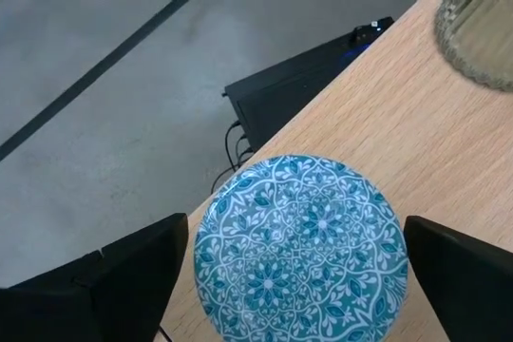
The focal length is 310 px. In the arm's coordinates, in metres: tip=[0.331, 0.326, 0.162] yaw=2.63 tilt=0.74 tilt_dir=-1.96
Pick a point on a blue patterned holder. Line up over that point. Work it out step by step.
Blue patterned holder: pixel (302, 249)
Going straight down, the gripper lands at: (294, 228)
Error right in the image ≈ 0.003 m
Error up in the image ≈ -0.011 m
Image right, in the arm's axes = (cos(yaw), sin(yaw)) = (cos(2.63), sin(2.63)) = (-0.872, 0.490)
Image up, in the arm's axes = (-sin(yaw), cos(yaw)) = (-0.490, -0.872)
Move = error right × image right + error up × image up = 0.003 × (-0.872, 0.490) + (-0.011) × (-0.490, -0.872) = (0.003, 0.011) m
Target = tip + move = (0.331, 0.326) + (0.003, 0.011) = (0.334, 0.337) m
Distance to move = √(0.003² + 0.011²) = 0.011 m
Lined up to begin with (within 0.02 m)? 0.011 < 0.02, so yes
